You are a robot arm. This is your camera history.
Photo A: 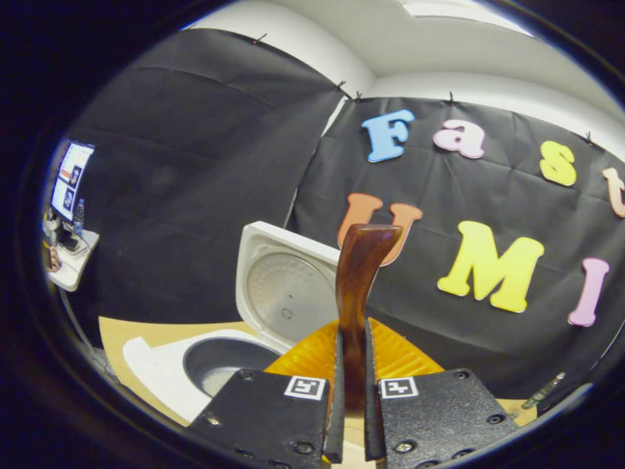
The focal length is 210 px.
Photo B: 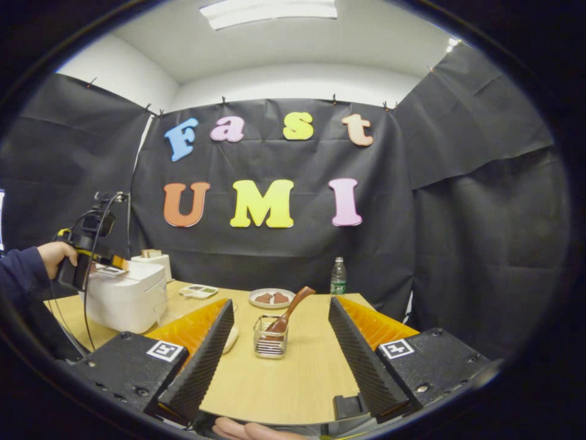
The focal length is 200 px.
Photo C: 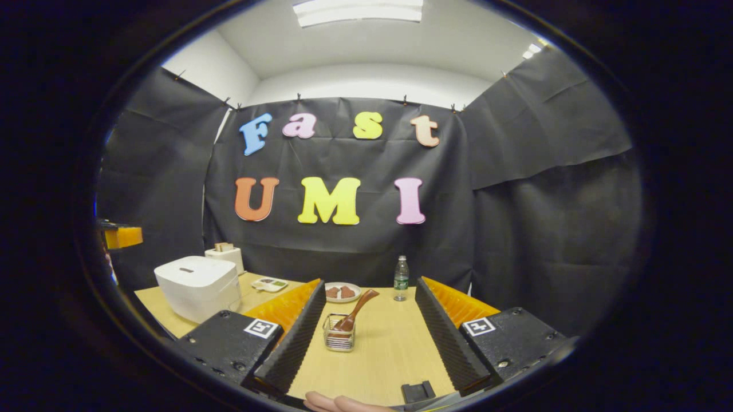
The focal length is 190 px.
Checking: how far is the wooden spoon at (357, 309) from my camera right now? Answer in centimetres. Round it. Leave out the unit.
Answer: 40
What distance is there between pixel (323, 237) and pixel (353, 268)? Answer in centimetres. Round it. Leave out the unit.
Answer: 25
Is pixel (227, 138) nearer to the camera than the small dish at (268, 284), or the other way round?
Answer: small dish at (268, 284)
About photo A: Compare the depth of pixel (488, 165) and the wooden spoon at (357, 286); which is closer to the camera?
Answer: wooden spoon at (357, 286)
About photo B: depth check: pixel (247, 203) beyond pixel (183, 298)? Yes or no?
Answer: yes
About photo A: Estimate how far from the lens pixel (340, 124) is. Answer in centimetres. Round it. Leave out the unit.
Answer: 94
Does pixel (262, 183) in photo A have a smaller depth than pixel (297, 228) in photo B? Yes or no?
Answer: yes
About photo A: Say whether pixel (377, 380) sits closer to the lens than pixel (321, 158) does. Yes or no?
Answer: yes
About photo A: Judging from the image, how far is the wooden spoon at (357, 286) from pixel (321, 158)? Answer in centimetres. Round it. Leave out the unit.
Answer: 94
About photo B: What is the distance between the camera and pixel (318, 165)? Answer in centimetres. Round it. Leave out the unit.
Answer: 107
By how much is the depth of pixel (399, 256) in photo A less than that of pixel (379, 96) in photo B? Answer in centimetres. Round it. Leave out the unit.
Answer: 47
